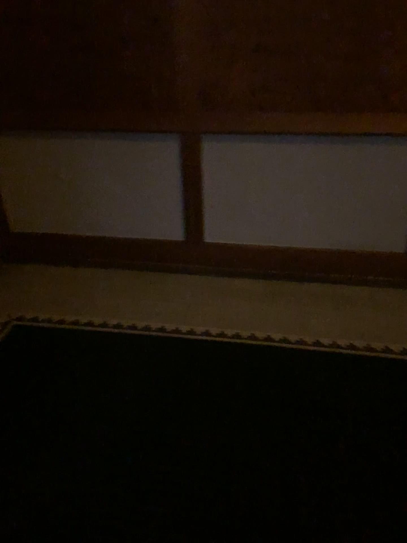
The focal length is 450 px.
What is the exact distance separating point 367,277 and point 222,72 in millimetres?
1400

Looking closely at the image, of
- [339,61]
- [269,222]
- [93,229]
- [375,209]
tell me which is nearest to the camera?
[339,61]

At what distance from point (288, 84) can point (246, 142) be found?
0.36 meters

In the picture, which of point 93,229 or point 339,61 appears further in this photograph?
point 93,229

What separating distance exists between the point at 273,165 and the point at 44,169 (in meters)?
1.36

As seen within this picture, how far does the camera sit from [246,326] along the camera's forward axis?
2363 mm

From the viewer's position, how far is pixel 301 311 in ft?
8.08

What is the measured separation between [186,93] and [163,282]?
3.59ft

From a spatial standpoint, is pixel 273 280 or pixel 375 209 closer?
pixel 375 209

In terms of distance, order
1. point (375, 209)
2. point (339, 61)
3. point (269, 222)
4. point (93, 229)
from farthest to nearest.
1. point (93, 229)
2. point (269, 222)
3. point (375, 209)
4. point (339, 61)

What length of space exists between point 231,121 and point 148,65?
0.50 meters

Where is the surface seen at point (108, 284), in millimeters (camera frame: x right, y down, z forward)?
(-576, 114, 2762)

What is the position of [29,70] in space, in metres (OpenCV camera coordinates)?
(-0.92, -1.04, 2.41)

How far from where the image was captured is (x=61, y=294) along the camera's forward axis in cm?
267

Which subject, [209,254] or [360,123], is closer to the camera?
[360,123]

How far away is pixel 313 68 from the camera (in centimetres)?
215

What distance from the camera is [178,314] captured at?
2.48m

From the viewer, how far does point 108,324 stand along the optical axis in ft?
7.90

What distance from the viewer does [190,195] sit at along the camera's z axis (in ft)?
8.52

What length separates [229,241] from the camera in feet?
8.95

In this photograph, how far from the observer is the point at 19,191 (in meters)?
2.82

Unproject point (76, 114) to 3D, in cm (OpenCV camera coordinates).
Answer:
(-69, -83, 248)

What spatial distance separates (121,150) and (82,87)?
0.38 meters
